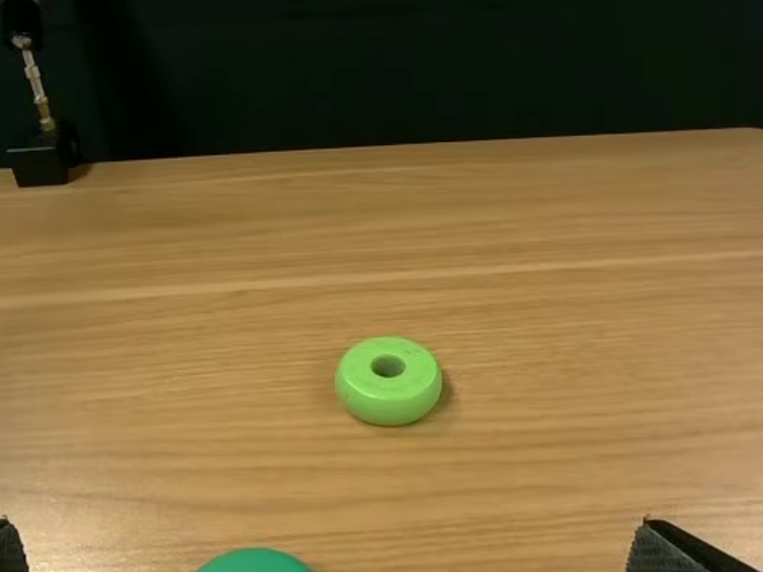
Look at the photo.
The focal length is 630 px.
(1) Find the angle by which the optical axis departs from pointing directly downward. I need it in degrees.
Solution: 57
